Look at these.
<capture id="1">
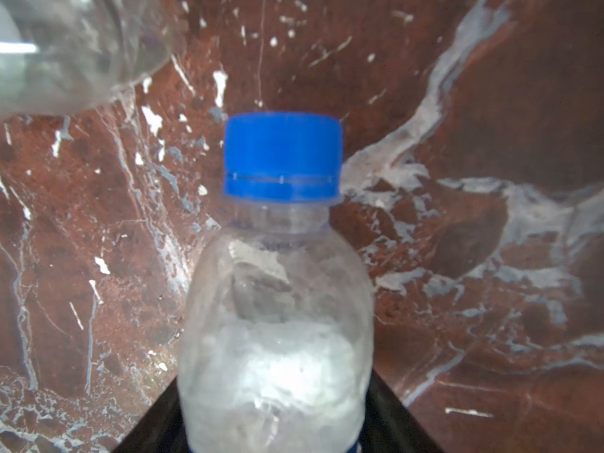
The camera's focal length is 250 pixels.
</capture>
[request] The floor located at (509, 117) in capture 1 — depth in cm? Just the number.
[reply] 8.2
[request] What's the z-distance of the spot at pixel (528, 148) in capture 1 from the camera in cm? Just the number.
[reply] 8.4
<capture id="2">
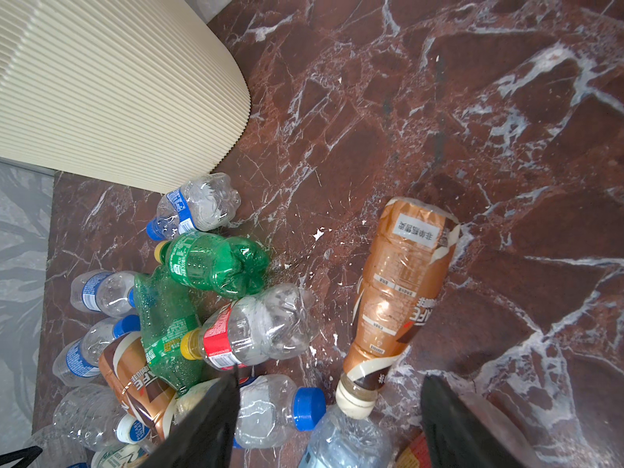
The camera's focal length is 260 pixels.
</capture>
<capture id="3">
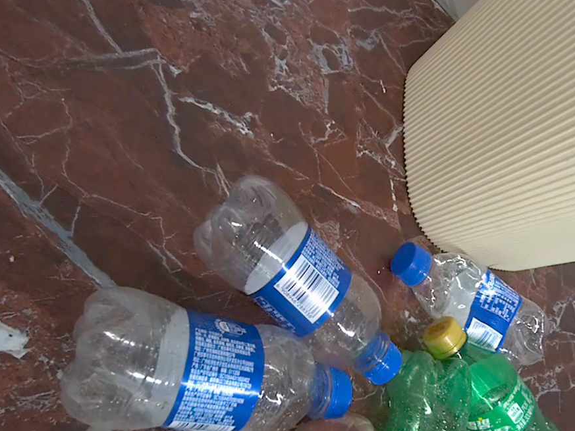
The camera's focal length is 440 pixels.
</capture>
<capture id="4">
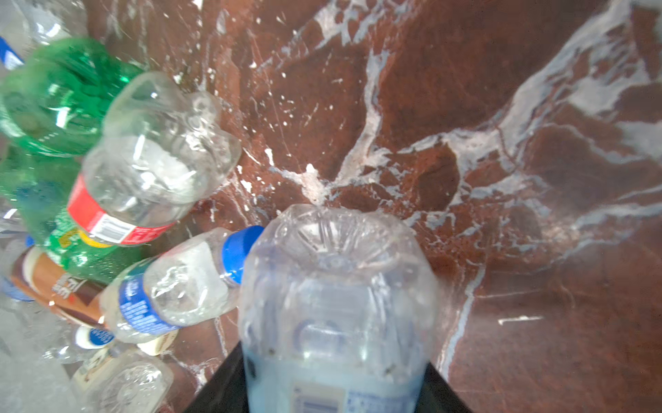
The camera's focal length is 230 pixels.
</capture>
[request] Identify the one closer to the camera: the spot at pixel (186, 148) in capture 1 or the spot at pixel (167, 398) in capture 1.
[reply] spot at pixel (167, 398) in capture 1
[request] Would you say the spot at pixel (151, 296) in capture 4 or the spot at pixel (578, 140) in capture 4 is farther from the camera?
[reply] spot at pixel (151, 296) in capture 4
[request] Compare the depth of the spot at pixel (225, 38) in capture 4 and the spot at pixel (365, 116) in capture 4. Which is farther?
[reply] spot at pixel (225, 38) in capture 4
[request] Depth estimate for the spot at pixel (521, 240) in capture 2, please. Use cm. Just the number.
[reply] 19.0
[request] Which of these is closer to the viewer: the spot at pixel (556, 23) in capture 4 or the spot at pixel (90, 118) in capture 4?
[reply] spot at pixel (556, 23) in capture 4
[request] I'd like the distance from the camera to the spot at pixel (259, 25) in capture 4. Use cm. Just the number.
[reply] 13.0
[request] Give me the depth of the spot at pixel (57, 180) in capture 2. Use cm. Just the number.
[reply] 69.1
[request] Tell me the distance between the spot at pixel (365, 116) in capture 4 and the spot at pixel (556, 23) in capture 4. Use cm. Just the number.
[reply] 7.3
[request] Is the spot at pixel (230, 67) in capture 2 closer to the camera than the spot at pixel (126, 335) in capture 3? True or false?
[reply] false
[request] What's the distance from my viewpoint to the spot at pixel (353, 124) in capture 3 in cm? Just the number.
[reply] 39.6
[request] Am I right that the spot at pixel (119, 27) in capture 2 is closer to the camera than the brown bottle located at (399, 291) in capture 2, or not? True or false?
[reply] false
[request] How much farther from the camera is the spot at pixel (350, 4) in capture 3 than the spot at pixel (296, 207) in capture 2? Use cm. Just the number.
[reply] 13.5
